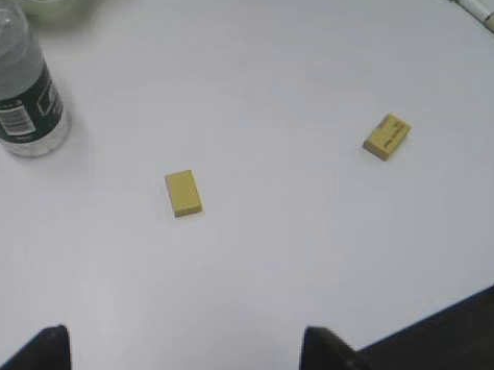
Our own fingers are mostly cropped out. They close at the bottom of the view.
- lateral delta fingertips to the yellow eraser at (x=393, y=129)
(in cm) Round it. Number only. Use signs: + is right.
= 17
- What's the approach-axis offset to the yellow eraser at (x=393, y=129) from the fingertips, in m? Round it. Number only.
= 0.30
